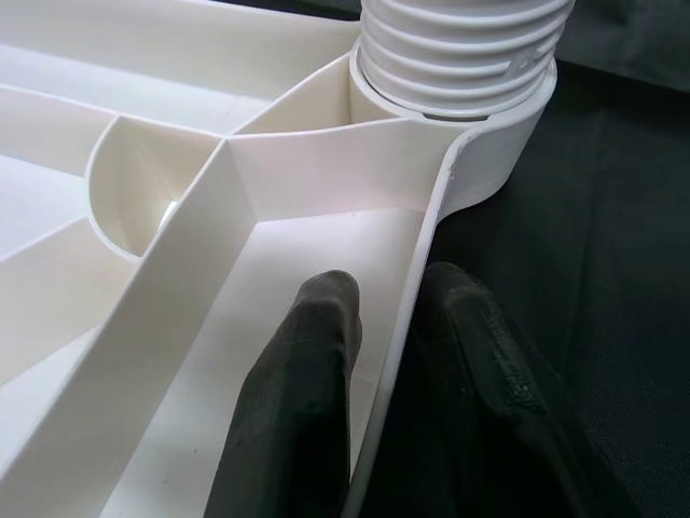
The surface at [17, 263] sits 12cm from the camera.
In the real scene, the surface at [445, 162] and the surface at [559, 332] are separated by 7cm, point to point.
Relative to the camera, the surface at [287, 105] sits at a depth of 16cm.
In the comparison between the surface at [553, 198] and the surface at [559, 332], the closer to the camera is the surface at [559, 332].
